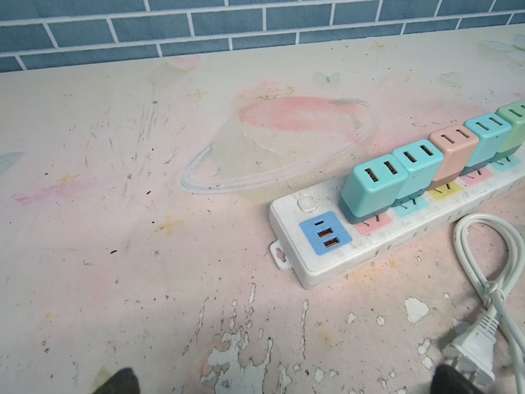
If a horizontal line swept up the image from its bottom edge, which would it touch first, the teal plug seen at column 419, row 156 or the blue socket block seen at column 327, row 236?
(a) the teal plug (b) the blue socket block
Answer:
b
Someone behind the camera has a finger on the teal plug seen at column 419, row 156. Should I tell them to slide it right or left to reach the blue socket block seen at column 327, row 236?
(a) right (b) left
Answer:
b
